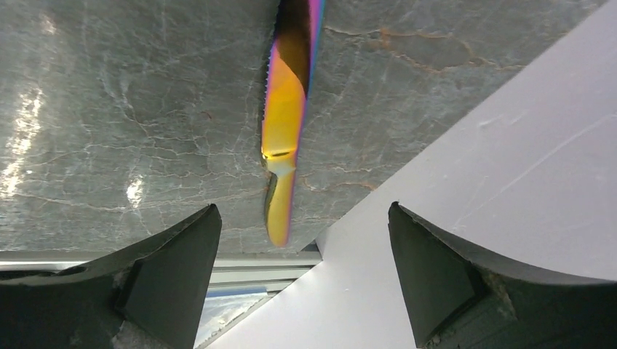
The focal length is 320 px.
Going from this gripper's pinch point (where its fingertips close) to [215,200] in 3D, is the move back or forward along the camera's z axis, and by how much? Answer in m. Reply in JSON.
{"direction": "forward", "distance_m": 0.027}

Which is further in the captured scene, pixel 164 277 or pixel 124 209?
pixel 124 209

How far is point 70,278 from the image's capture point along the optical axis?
0.063 m

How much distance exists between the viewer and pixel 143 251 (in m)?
0.089

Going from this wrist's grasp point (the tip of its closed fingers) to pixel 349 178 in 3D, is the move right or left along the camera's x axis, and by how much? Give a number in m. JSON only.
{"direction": "right", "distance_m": 0.030}

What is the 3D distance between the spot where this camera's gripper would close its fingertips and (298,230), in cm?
9.9

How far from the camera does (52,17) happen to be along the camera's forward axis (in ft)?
0.275

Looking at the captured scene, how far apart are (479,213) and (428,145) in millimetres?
63

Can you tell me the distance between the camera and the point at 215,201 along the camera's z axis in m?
0.177

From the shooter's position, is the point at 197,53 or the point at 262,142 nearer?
the point at 197,53

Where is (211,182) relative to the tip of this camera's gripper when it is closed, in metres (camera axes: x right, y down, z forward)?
(-0.048, -0.013, 0.013)

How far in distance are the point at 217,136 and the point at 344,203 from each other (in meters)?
0.126

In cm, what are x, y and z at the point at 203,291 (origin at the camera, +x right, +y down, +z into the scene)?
(-4.1, 4.6, 12.3)

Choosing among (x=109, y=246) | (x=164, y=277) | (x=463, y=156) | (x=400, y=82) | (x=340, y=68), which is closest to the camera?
(x=164, y=277)

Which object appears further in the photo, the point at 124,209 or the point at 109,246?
the point at 109,246

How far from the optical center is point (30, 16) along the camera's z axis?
82 millimetres

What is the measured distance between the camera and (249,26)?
10.5 centimetres

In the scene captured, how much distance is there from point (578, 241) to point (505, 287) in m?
0.171

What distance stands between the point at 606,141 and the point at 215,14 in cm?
22.1

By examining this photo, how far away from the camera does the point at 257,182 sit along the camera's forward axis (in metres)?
0.177

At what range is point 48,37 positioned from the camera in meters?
0.087

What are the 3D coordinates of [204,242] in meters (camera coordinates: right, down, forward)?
(-0.041, 0.027, 0.125)

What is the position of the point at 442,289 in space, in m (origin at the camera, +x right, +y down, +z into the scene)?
(0.039, 0.033, 0.090)

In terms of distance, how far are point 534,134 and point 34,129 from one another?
262mm

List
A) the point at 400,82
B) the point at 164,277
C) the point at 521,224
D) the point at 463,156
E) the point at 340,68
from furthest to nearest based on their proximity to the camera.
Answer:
the point at 463,156 → the point at 521,224 → the point at 400,82 → the point at 340,68 → the point at 164,277

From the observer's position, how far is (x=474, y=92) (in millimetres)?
180

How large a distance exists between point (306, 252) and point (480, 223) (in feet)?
0.495
